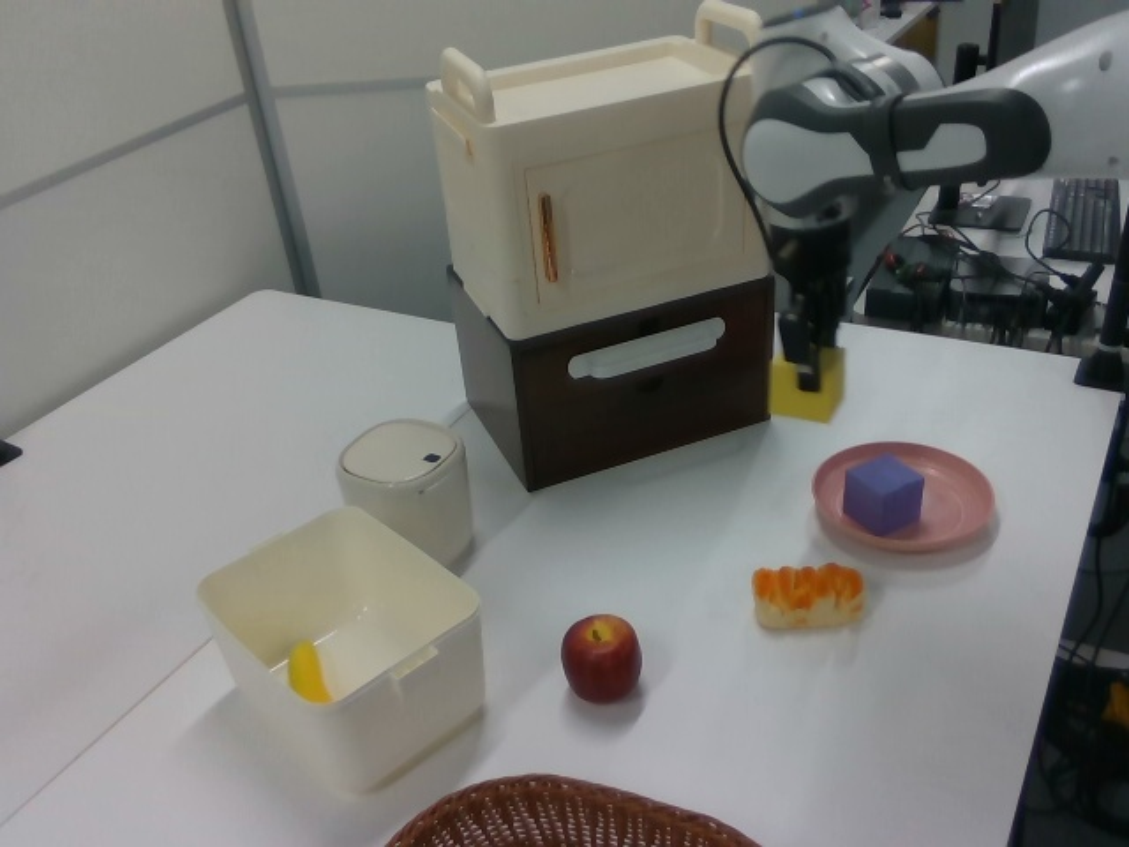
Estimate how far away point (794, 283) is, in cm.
102.5
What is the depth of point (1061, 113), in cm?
68.7
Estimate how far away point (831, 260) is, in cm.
100.7
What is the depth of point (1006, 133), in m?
0.70
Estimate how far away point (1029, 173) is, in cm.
72.0
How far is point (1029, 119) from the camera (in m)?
0.69
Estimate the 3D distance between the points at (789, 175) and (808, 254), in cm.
18.1
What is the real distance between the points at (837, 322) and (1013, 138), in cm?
40.5
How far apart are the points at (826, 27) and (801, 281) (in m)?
0.23
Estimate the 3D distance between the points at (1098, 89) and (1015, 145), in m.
0.06
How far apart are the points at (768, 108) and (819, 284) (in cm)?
24.3
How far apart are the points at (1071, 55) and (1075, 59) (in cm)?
0.4
